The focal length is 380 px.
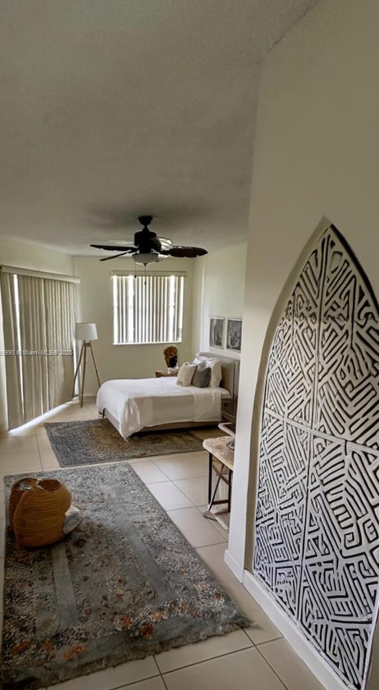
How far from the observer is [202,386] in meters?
5.20

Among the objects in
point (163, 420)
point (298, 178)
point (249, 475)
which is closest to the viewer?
point (298, 178)

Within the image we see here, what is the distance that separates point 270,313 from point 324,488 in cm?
82

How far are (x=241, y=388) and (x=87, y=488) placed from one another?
205cm

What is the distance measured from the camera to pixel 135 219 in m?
4.08

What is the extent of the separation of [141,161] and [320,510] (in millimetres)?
2314

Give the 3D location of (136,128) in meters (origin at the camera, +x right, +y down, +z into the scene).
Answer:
(-0.29, -1.20, 2.13)

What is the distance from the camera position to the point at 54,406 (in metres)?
5.99

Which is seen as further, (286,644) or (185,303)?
(185,303)

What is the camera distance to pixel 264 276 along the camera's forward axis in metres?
1.90

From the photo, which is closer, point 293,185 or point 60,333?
point 293,185

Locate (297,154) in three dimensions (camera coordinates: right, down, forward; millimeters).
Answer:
(463, -815, 1637)

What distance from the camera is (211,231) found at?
4.62 m

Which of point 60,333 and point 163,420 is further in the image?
point 60,333

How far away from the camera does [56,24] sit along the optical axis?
54.7 inches

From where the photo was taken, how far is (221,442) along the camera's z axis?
9.52 ft

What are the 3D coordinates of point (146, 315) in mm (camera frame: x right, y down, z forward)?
(-782, -531, 6986)

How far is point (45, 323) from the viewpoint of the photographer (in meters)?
5.61

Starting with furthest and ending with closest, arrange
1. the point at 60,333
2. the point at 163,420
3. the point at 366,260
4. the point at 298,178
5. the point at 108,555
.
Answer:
the point at 60,333, the point at 163,420, the point at 108,555, the point at 298,178, the point at 366,260

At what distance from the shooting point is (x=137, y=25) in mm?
1397

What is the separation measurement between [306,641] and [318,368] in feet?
4.13

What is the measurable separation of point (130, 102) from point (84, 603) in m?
2.62

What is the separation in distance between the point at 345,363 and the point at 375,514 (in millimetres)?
550
